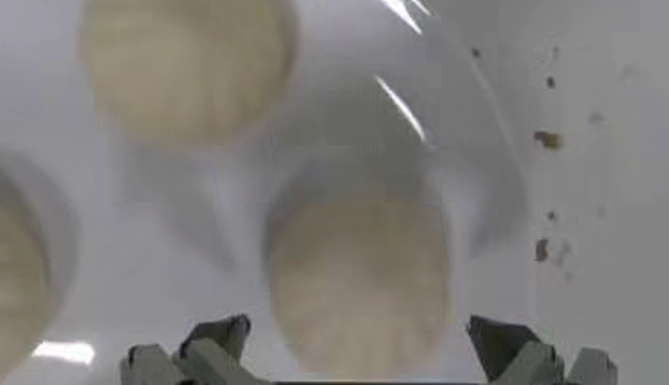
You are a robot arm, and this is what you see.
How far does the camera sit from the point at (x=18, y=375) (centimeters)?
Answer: 22.8 centimeters
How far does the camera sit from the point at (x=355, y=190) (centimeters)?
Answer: 25.5 centimeters
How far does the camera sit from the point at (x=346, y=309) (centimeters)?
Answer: 25.1 centimeters
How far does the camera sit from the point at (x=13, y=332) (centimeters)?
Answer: 22.8 centimeters
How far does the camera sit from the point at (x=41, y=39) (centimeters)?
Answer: 22.6 centimeters
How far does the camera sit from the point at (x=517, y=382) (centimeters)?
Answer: 16.1 centimeters
